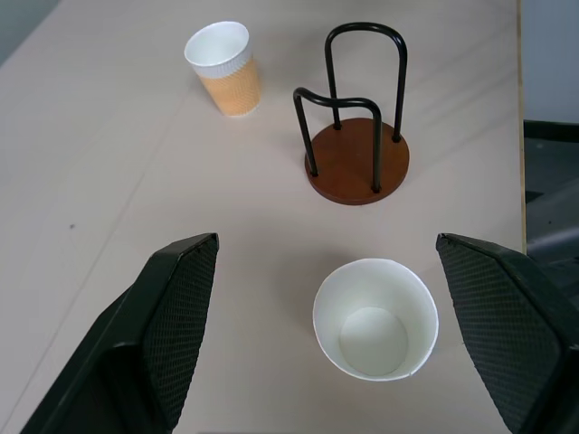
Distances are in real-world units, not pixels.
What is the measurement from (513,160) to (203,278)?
34.9cm

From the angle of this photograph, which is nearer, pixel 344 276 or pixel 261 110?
pixel 344 276

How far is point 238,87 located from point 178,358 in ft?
1.240

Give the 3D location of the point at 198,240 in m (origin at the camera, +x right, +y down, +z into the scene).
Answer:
(-0.024, 0.006, 0.092)

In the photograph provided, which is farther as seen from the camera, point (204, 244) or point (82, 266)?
point (82, 266)

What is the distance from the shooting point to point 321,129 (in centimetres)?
40.6

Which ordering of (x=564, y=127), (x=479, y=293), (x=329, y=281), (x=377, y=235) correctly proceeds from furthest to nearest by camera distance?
(x=564, y=127) > (x=377, y=235) > (x=329, y=281) > (x=479, y=293)

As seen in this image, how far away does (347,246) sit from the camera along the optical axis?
0.334 meters

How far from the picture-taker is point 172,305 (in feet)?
0.228

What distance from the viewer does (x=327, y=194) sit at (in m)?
0.357

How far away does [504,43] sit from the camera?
0.409m

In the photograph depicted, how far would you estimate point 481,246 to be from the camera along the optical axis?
0.084m

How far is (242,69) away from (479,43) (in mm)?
279

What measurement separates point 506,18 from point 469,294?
48.0 cm

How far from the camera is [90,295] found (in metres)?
0.374

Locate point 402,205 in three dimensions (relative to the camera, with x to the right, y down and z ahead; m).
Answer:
(0.108, -0.012, 0.341)

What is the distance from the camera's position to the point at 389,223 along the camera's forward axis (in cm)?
33.6

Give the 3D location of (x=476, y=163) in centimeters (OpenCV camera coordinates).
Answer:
(18.2, -5.4, 34.5)

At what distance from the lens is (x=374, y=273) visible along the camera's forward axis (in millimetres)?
245

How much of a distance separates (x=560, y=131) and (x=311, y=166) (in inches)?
35.99

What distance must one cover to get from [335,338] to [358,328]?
2.6 centimetres

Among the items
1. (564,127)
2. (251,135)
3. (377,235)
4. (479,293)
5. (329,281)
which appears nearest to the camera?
(479,293)

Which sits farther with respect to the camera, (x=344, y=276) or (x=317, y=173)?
(x=317, y=173)
